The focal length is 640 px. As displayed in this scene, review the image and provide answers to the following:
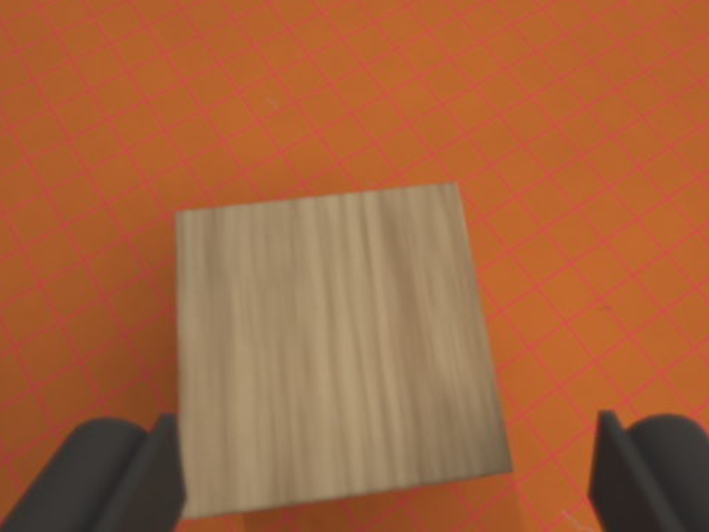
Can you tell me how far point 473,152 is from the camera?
0.19 meters

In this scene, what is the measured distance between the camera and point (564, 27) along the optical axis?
0.662 feet

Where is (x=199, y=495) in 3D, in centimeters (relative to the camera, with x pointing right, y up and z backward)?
(-2.5, -3.7, -10.4)

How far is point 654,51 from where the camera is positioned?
0.651 feet

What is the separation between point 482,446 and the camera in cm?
10.6

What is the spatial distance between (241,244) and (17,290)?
8.8 cm

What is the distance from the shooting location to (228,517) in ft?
0.50

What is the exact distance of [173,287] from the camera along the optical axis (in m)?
0.17

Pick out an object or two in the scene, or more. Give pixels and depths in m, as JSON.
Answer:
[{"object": "block", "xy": [330, 351], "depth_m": 0.112}]

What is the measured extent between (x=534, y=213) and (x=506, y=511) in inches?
3.16

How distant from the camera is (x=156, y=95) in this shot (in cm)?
19.4

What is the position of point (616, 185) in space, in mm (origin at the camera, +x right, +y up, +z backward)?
(76, 24, -182)

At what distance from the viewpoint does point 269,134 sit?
0.19 m
